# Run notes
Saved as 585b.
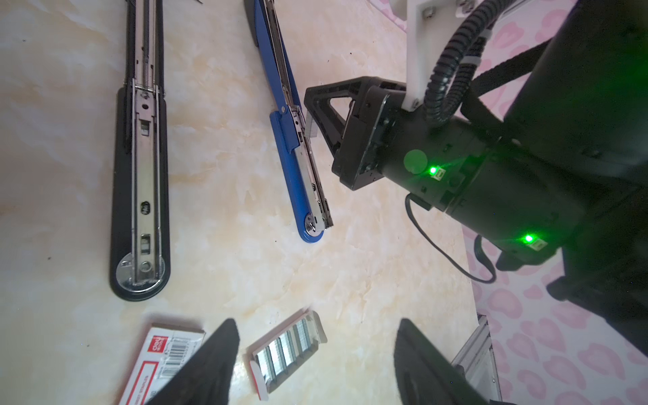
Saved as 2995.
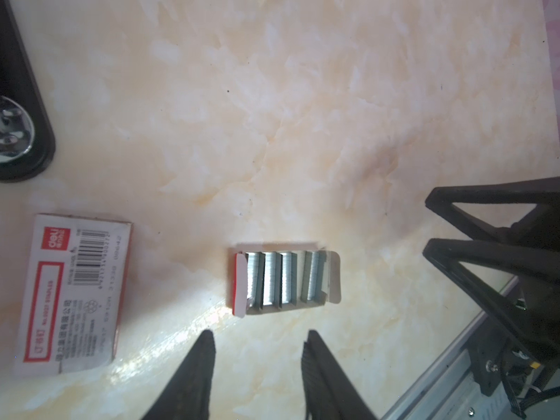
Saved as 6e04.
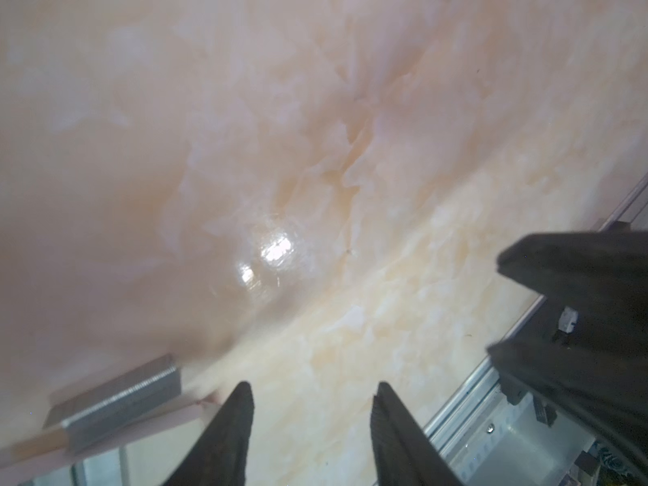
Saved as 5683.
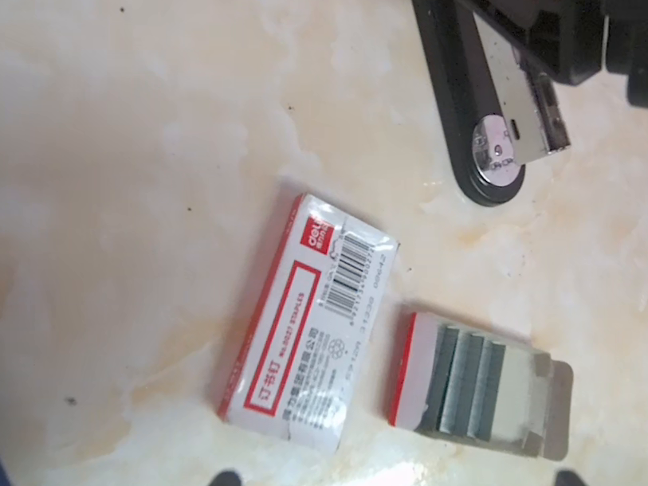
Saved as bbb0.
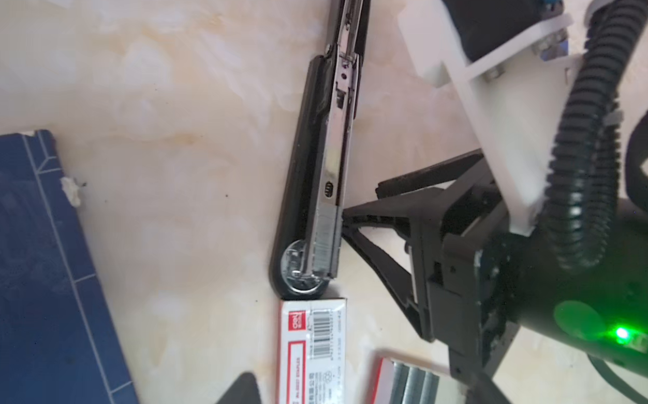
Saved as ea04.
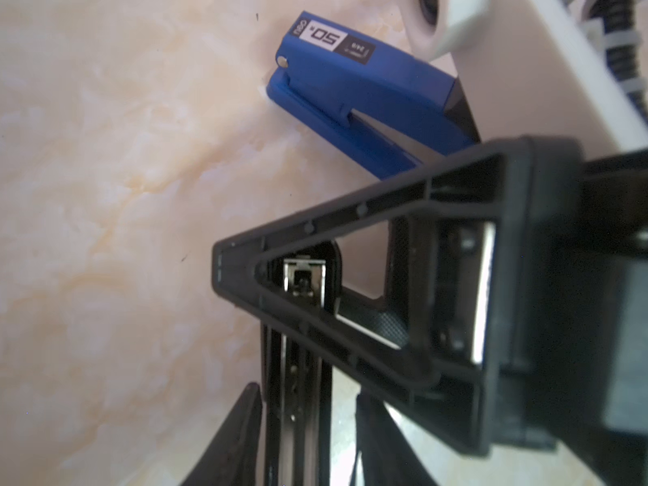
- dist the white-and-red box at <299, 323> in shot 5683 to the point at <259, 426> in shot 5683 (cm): 3
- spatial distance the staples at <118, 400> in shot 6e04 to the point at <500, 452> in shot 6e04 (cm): 37
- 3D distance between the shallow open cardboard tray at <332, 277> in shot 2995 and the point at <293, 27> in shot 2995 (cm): 18
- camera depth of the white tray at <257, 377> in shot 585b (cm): 21
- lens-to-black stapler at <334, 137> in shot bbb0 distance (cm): 20
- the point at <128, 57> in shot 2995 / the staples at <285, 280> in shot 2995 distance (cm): 16
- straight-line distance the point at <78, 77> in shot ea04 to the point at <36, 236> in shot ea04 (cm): 8
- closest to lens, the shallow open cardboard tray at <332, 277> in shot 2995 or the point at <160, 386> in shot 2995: point at <160, 386> in shot 2995
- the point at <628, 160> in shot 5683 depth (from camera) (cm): 27
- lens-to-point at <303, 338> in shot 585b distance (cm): 25
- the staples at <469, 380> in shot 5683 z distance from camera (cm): 20
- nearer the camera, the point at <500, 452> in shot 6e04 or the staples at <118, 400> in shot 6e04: staples at <118, 400> in shot 6e04
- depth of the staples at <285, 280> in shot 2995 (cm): 17
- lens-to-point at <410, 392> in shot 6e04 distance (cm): 19
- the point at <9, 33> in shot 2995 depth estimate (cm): 10
